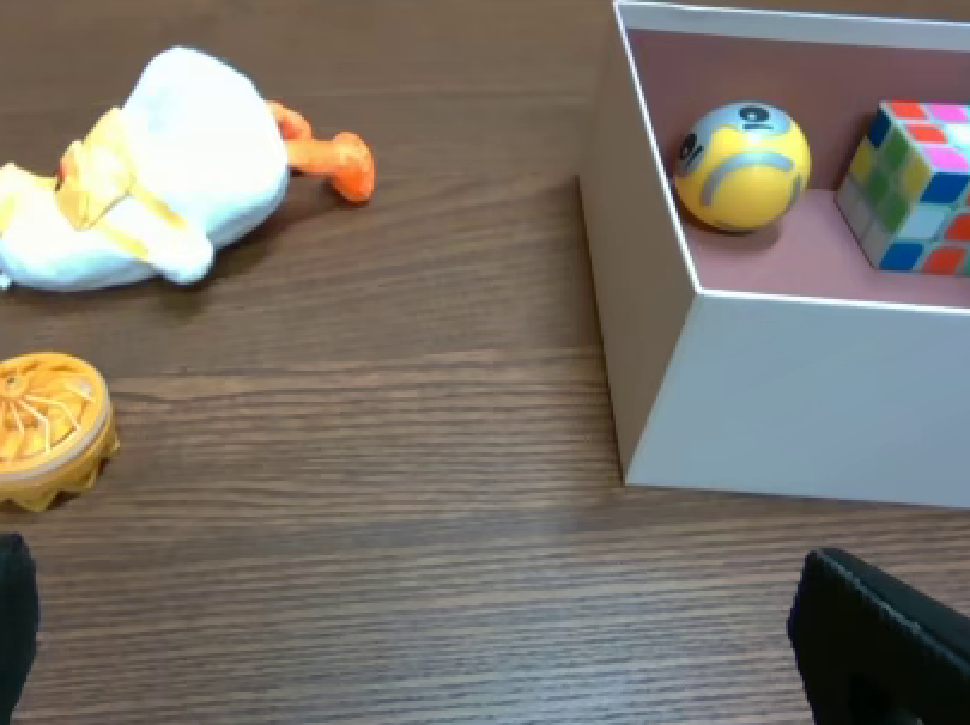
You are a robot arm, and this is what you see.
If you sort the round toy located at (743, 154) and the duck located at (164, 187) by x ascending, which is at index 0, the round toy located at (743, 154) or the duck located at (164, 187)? The duck.
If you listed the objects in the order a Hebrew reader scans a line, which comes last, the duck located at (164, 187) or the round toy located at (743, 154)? The duck.
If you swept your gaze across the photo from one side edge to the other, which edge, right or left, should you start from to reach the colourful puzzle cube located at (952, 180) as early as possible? Right.
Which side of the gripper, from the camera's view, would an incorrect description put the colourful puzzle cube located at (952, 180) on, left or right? Left.
